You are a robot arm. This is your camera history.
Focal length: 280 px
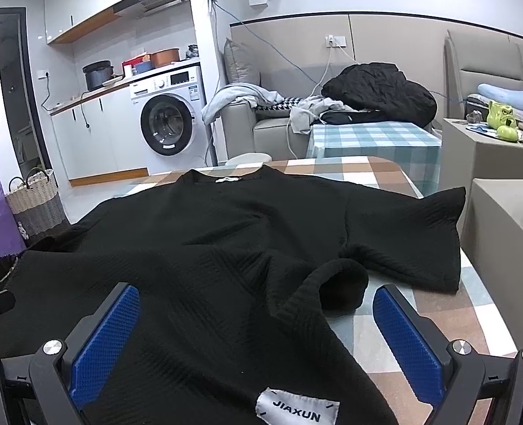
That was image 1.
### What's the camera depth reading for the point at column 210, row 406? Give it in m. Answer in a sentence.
The scene depth at the point at column 210, row 406 is 0.17 m.

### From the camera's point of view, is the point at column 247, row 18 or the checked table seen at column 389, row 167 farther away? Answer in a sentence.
Between the point at column 247, row 18 and the checked table seen at column 389, row 167, the one that lies farther from the camera is the point at column 247, row 18.

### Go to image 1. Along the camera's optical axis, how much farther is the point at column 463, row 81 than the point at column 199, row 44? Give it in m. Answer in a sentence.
The camera's distance to the point at column 463, row 81 is greater than its distance to the point at column 199, row 44 by 0.32 m.

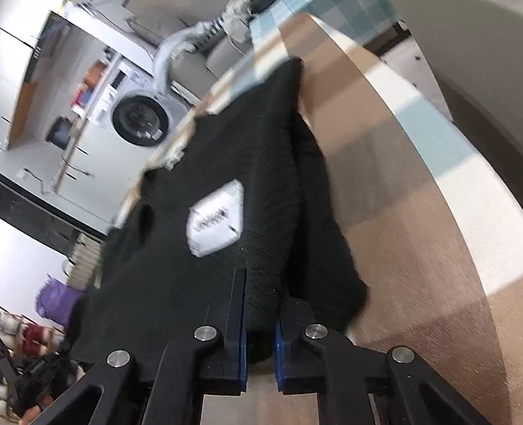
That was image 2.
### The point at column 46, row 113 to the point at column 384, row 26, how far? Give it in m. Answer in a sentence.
Measured point to point, the point at column 46, row 113 and the point at column 384, row 26 are 3.40 m apart.

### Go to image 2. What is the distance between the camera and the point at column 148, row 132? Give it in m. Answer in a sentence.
Along the camera's viewing axis, the point at column 148, row 132 is 2.14 m out.

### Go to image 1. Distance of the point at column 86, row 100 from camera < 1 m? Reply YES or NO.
NO

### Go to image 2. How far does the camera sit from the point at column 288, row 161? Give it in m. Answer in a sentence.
The point at column 288, row 161 is at a depth of 0.19 m.

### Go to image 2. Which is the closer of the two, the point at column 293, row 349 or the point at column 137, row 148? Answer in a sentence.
Of the point at column 137, row 148 and the point at column 293, row 349, the one nearer the lens is the point at column 293, row 349.

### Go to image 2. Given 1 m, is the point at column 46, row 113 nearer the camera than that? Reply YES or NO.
NO

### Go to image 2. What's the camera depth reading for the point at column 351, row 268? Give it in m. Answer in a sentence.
The distance between the camera and the point at column 351, row 268 comes out to 0.15 m.

